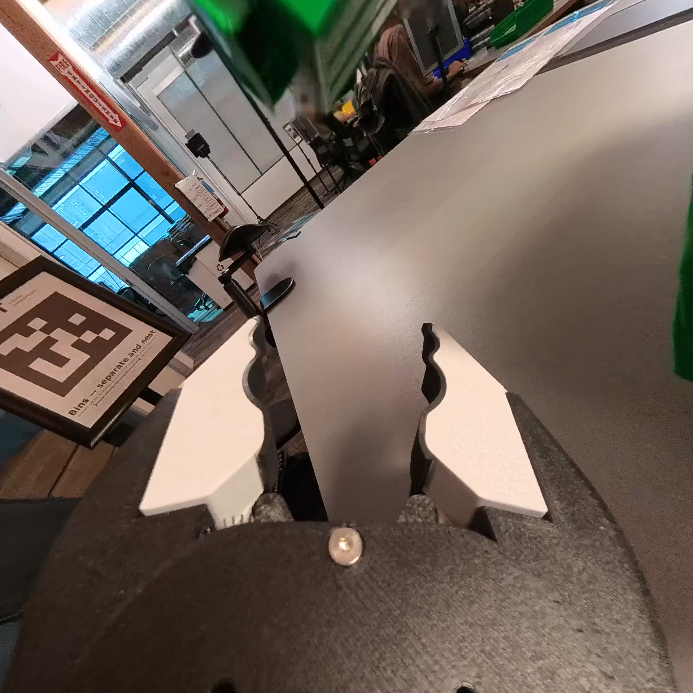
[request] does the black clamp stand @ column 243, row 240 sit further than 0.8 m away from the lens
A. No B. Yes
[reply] A
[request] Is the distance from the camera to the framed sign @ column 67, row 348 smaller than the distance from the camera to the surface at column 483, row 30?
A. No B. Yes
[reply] B
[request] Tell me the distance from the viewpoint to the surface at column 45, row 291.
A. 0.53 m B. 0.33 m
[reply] A
